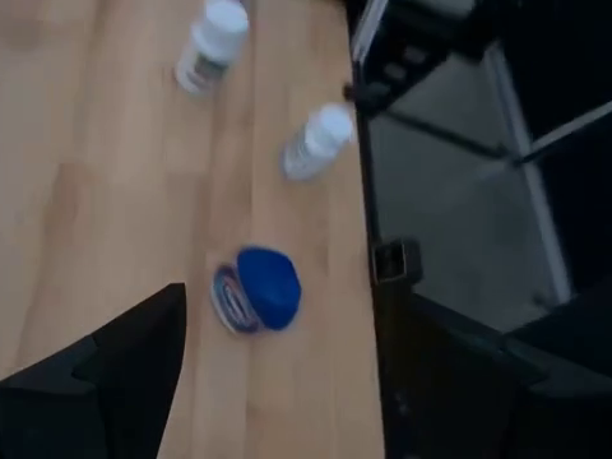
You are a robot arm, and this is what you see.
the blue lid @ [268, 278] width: 4 centimeters.
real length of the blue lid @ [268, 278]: 6 centimeters.
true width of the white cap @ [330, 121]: 5 centimeters.
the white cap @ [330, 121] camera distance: 41 centimeters.
